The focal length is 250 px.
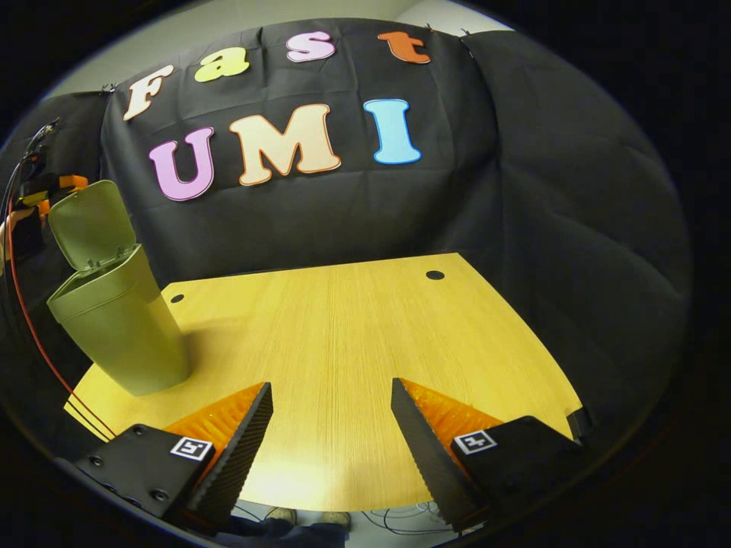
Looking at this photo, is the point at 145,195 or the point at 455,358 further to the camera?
the point at 145,195

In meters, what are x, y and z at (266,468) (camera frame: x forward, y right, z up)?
(0.215, -0.118, -0.293)

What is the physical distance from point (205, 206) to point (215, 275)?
1.020 ft

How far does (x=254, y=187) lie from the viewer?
0.752 meters

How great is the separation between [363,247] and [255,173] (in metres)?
0.479

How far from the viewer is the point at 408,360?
0.420 metres

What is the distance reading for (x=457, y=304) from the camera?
576 millimetres

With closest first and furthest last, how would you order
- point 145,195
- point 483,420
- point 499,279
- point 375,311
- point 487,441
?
point 487,441 < point 483,420 < point 375,311 < point 145,195 < point 499,279

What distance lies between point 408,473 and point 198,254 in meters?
1.000

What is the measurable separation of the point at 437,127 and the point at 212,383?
1.063 meters

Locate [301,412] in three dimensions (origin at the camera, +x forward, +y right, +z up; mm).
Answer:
(315, -89, -237)

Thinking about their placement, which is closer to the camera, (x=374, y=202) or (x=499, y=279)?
(x=374, y=202)

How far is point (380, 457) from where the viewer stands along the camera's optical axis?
0.804ft

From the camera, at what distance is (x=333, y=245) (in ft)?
2.853

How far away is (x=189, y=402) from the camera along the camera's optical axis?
0.994 ft

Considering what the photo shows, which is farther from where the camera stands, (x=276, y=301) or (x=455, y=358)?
(x=276, y=301)

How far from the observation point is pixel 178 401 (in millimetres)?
297

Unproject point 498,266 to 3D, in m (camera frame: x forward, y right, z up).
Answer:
(0.984, 0.581, 0.050)

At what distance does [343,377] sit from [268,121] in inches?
34.99

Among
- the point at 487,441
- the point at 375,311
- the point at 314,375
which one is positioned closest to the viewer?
the point at 487,441

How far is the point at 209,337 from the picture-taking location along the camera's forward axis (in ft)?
1.561

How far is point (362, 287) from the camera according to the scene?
669mm

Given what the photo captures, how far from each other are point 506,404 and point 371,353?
0.894 ft
